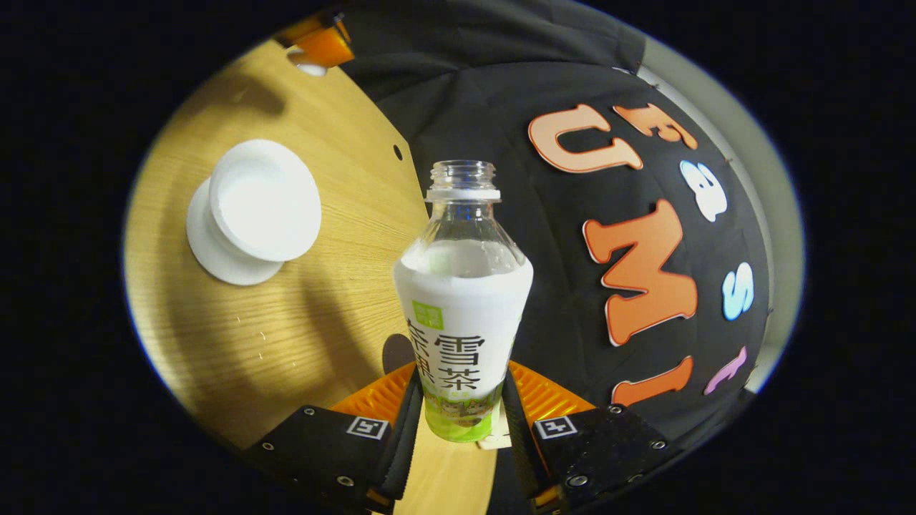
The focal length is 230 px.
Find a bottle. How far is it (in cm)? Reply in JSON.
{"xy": [462, 267], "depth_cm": 7.9}
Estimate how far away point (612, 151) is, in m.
0.497
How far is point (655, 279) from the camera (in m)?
0.437
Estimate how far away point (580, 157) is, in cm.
52.3
